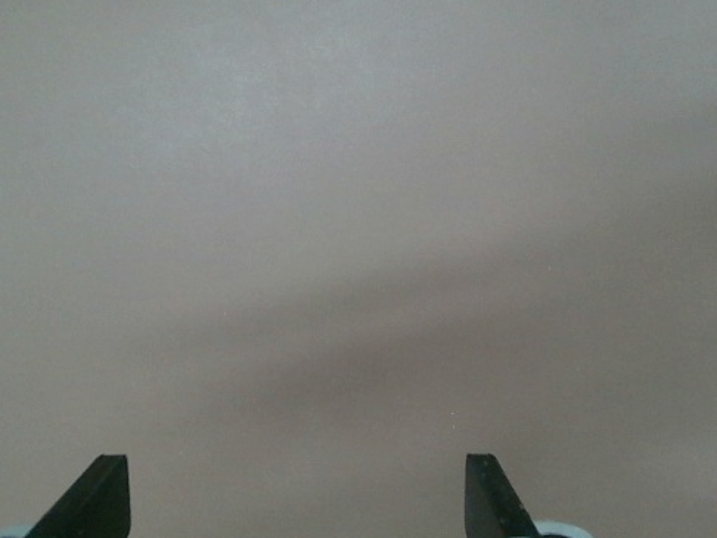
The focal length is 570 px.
Question: At what distance from the camera does the surface at (512, 52) appear? No need to be exact.
Answer: About 56 cm.

Question: The surface at (239, 379) is how far from the camera? No need to be exact.
Answer: The camera is 59 cm from the surface at (239, 379).

Question: I want to know how far the surface at (400, 205) is from the surface at (574, 370). No need to be exact.
Answer: Somewhere around 26 cm.

